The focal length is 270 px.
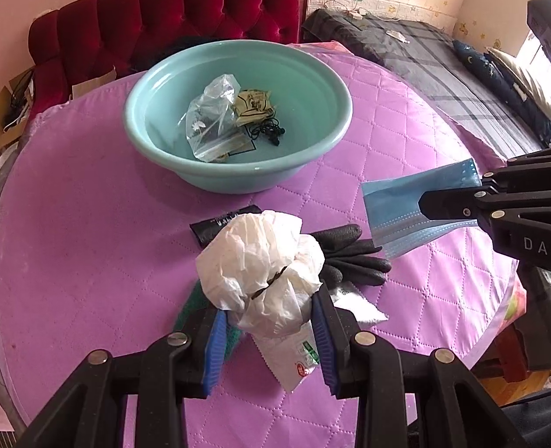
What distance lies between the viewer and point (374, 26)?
3.616ft

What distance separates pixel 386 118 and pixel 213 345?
448 mm

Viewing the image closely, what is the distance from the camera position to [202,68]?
0.347 meters

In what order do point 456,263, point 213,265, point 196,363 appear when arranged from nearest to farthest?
1. point 196,363
2. point 213,265
3. point 456,263

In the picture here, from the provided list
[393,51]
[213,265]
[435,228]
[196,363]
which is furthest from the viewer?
[393,51]

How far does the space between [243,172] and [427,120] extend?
0.398 meters

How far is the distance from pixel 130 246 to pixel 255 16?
1163 mm

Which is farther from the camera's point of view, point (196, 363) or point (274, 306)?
point (274, 306)

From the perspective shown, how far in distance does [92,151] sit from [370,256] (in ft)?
1.373

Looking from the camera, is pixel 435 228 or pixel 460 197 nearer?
pixel 460 197

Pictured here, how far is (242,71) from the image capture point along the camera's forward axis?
1.205 ft

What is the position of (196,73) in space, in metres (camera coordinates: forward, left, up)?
(0.346, 0.118, 0.225)

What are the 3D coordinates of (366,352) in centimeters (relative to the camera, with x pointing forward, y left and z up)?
(6.9, -2.7, -3.7)

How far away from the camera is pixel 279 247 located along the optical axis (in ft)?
0.328

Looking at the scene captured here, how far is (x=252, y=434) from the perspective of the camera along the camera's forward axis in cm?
20.3

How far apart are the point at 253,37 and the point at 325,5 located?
1.725 ft

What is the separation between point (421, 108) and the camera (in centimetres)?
43.4

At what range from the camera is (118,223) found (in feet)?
0.948

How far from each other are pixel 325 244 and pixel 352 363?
0.204m

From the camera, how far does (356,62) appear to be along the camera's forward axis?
489 mm

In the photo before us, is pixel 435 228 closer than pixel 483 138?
Yes

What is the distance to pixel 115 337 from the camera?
230 mm

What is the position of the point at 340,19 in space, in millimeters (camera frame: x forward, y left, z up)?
(1074, -344, 1053)
